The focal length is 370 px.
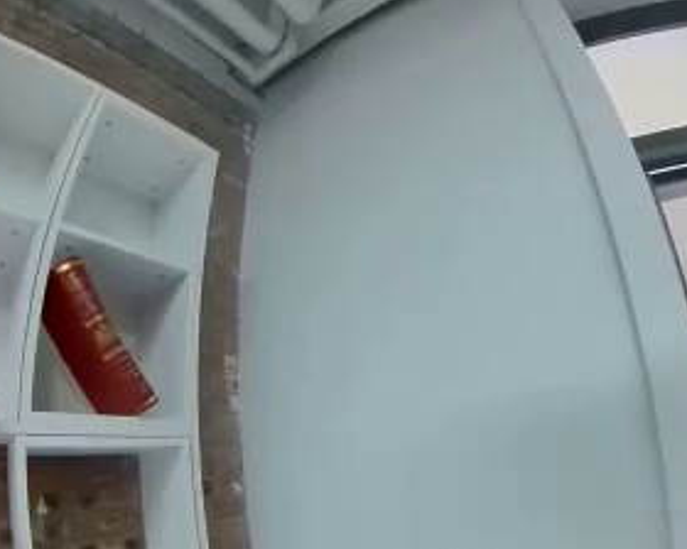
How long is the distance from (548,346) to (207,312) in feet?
3.057

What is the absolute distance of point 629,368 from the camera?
49.1 cm

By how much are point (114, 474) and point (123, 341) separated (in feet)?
0.973

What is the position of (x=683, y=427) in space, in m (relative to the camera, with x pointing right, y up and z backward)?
(0.530, -0.213, -0.390)

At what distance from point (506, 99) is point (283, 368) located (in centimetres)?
88.8

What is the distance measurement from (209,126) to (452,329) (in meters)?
1.144

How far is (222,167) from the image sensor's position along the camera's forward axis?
1.363 metres

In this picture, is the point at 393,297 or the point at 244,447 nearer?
the point at 393,297

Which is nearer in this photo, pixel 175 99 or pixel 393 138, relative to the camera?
pixel 393 138

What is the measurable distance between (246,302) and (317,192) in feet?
1.290

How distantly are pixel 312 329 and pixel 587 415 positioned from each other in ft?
2.245

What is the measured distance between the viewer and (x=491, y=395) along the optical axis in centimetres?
62.7

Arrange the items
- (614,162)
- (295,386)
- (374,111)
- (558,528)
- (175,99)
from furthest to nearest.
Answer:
(175,99) > (374,111) > (295,386) > (614,162) > (558,528)

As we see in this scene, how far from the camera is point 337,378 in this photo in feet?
2.861

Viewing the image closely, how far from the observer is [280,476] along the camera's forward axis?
2.926ft

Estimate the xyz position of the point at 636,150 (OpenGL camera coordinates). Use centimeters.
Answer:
(77.1, 40.3, -85.3)

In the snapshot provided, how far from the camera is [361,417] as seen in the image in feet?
2.603

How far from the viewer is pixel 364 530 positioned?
2.276 feet

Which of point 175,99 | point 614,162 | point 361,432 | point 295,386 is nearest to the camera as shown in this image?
point 614,162

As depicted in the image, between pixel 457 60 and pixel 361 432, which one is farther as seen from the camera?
pixel 457 60

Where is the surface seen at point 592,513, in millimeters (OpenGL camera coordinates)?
(409, -388, -435)

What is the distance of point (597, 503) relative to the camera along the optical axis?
43.7 cm

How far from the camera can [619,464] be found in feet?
1.447
